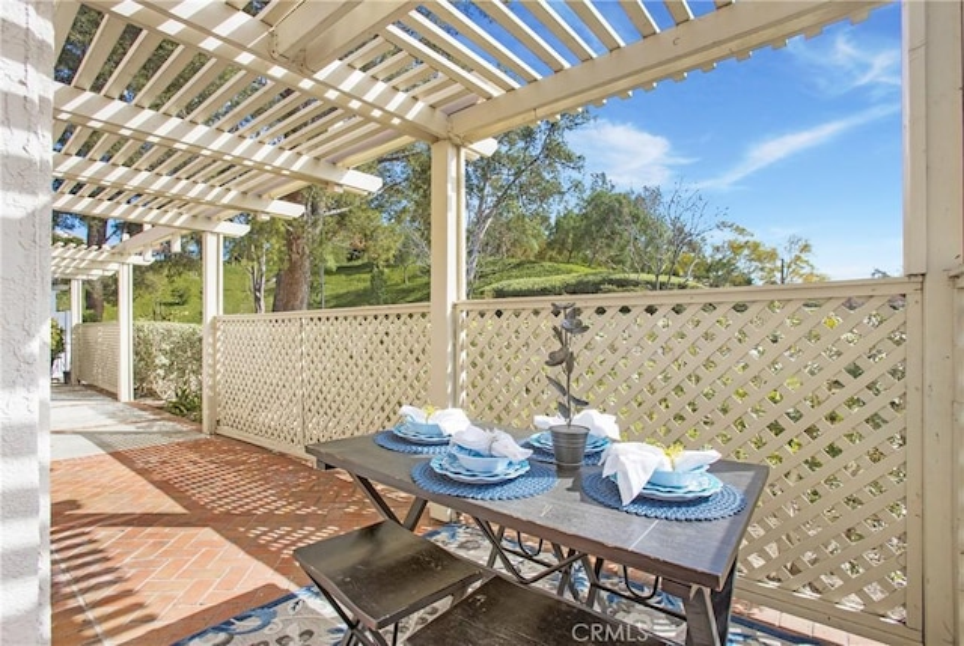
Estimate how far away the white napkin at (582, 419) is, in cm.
192.1
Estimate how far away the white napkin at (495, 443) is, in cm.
162.4
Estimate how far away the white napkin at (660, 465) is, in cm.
141.8
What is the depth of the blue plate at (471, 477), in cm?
156.9
